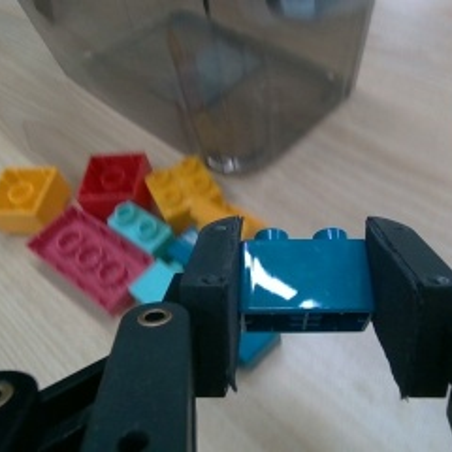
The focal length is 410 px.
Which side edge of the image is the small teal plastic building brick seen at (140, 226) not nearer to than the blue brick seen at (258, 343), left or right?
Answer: right
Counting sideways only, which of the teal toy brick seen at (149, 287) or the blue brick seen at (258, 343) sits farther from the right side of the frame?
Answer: the teal toy brick
